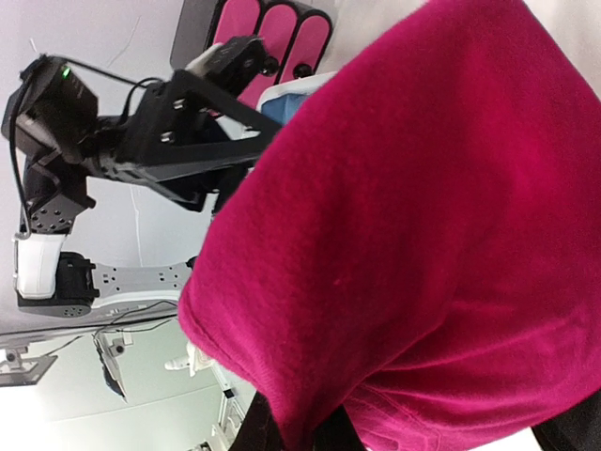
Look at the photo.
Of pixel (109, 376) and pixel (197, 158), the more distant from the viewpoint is pixel (109, 376).
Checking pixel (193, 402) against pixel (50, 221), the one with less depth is pixel (50, 221).
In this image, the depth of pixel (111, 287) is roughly 46 centimetres.
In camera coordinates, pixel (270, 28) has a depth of 38 centimetres.
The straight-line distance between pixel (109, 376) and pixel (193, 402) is 130 centimetres.
